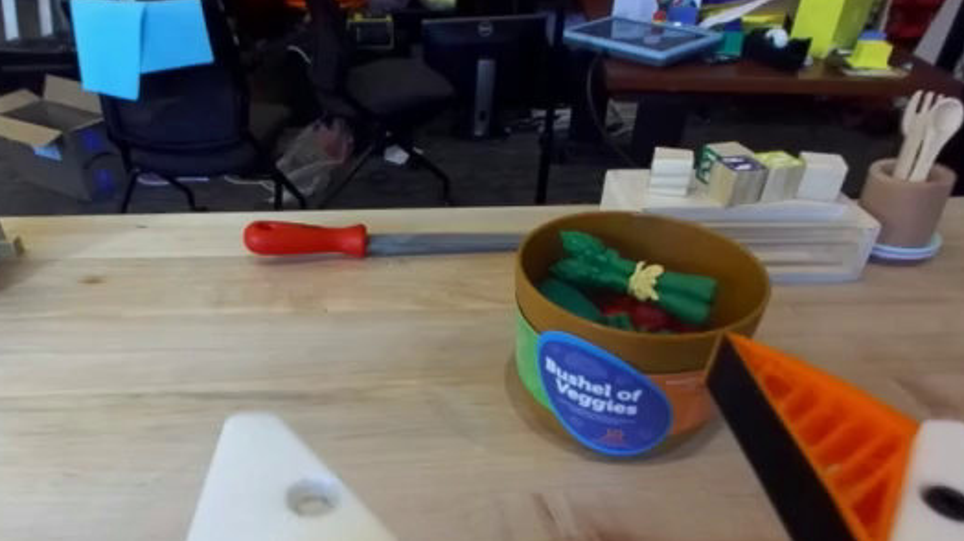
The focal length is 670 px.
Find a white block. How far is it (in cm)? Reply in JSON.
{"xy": [825, 175], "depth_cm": 53.4}
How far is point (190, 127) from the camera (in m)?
1.879
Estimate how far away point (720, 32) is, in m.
1.450
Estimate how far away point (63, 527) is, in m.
0.360
